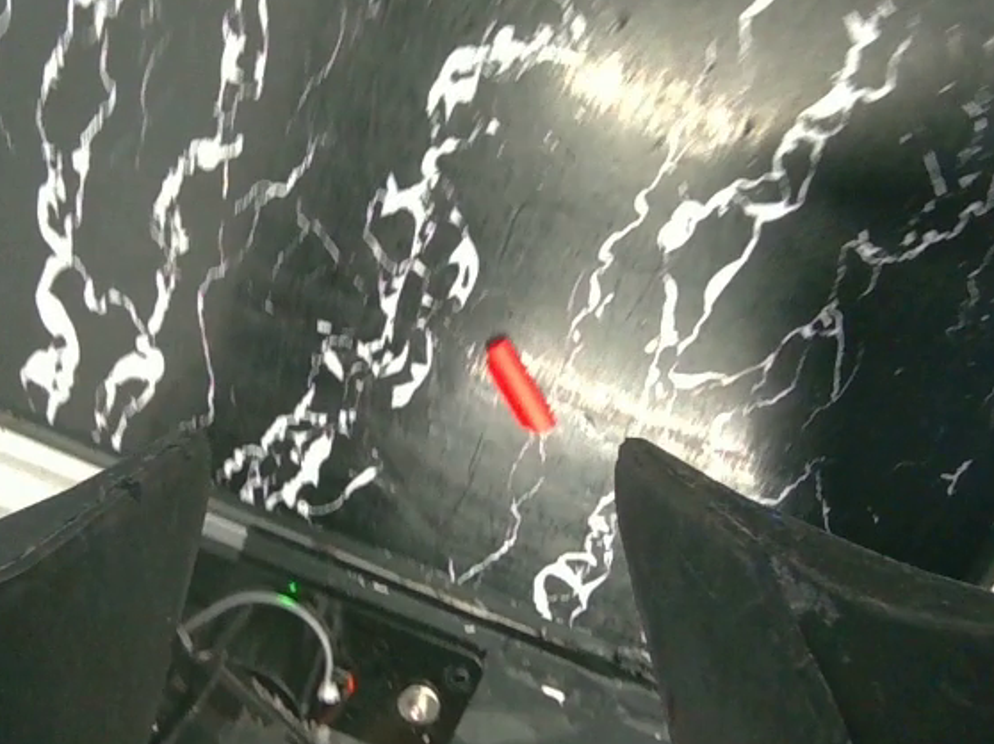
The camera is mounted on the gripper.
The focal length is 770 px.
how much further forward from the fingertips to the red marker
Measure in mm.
123 millimetres
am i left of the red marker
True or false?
true
